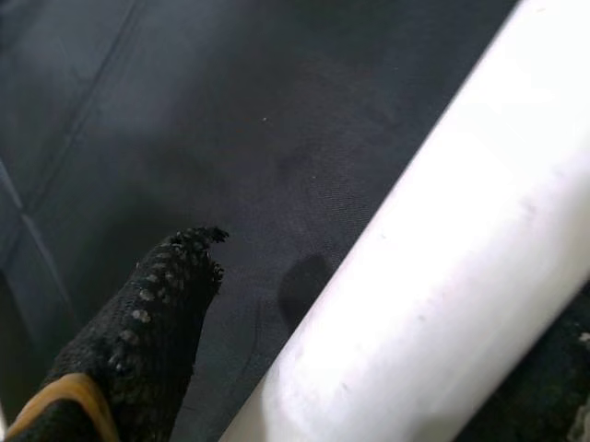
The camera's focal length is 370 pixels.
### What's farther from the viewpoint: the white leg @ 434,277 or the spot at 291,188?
The spot at 291,188

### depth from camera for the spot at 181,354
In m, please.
0.068m

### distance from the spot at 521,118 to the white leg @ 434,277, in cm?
3.1cm

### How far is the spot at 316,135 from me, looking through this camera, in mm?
154mm

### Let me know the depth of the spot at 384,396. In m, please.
0.066m

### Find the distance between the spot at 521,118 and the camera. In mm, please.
63mm

